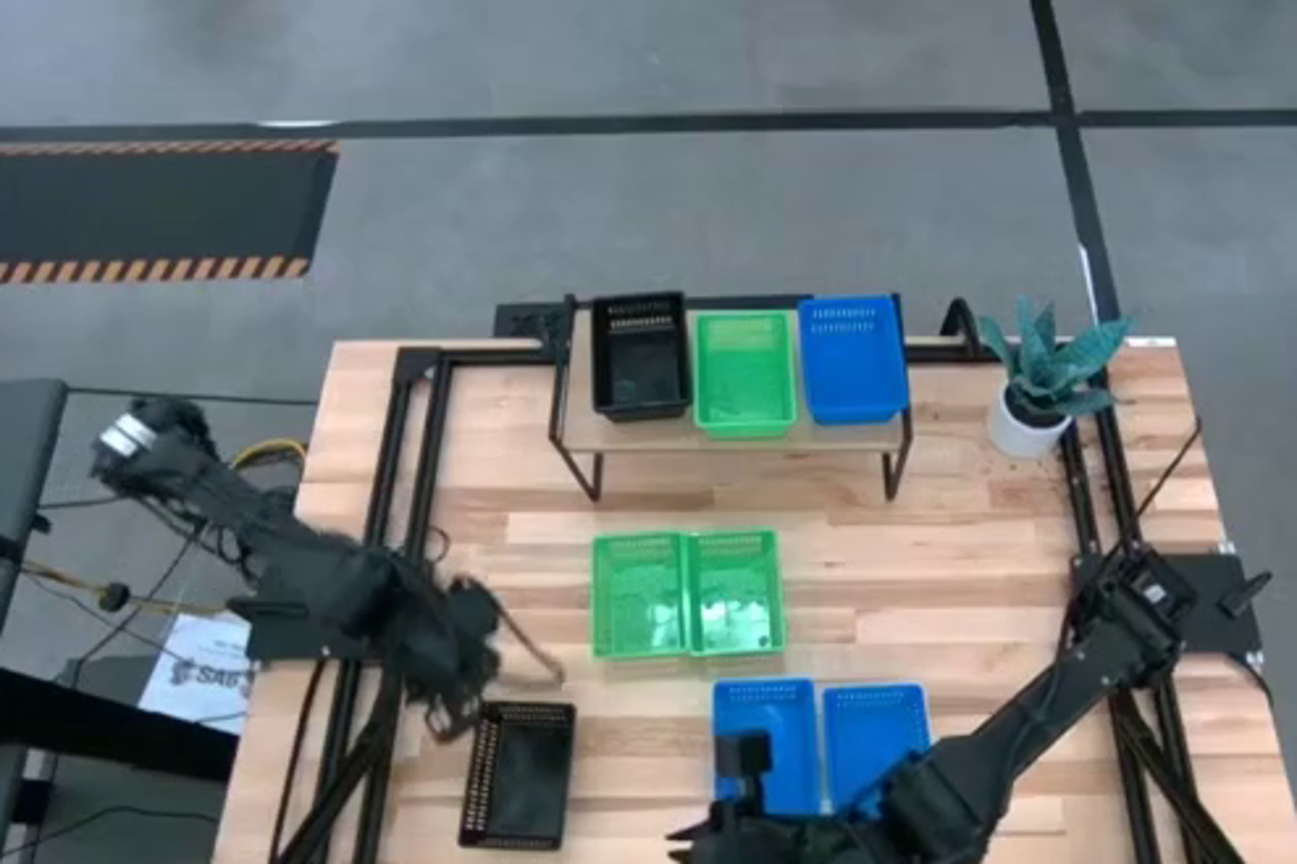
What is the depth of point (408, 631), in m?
0.697
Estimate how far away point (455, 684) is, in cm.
70.2
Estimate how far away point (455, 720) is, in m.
0.776
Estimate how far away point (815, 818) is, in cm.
61.7
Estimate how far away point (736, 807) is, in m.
0.635
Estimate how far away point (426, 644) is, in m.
0.690
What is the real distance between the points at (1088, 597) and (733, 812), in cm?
32.8
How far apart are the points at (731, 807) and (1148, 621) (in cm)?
36.4
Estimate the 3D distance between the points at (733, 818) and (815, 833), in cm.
6.8
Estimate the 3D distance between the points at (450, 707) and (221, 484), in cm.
27.9
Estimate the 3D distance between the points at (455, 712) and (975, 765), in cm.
47.8
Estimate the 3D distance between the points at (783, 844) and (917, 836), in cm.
10.5
